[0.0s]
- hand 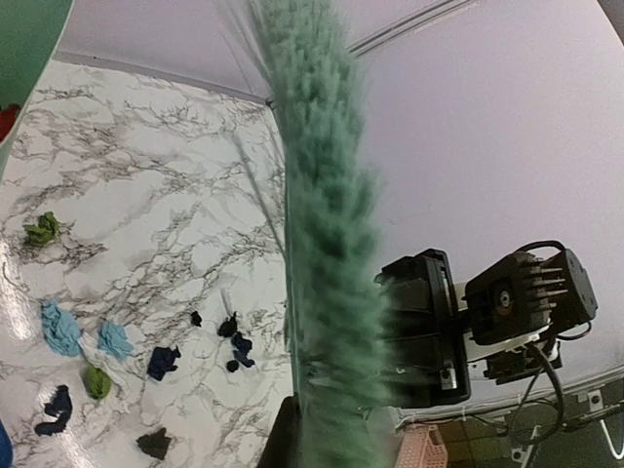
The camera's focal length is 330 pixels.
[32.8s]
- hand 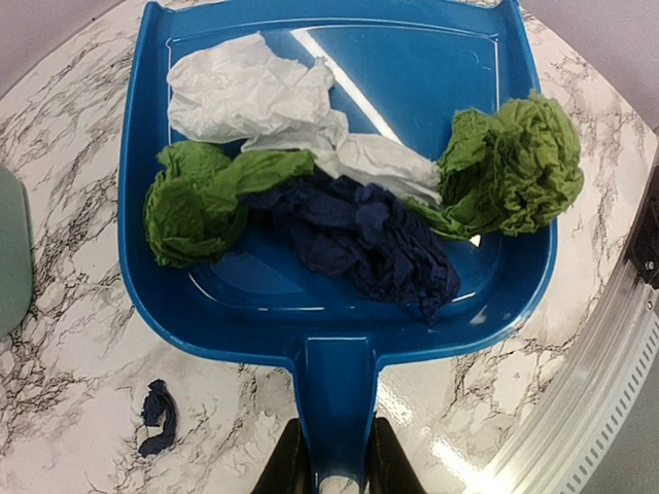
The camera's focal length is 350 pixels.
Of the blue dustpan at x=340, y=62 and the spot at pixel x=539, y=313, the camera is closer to the blue dustpan at x=340, y=62.
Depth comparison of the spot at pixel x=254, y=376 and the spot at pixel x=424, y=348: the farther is the spot at pixel x=254, y=376.
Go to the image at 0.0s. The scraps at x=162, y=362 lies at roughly 366 millimeters from the camera.
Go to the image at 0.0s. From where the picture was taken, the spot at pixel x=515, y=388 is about 715 millimeters away.
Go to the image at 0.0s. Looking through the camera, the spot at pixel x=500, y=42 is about 611 millimeters away.
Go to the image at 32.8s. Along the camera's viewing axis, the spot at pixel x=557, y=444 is 245 millimeters out.
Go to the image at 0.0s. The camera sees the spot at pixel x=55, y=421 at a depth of 234 millimeters.
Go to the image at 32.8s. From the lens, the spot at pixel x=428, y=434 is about 242 millimeters away.
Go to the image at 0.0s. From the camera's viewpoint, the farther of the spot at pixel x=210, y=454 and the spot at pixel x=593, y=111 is the spot at pixel x=593, y=111.
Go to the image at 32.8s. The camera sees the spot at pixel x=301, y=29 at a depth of 92 millimeters.
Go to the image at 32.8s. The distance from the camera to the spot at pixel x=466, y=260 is 96 millimeters.
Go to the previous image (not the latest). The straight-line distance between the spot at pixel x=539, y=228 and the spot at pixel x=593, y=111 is 316 millimeters.
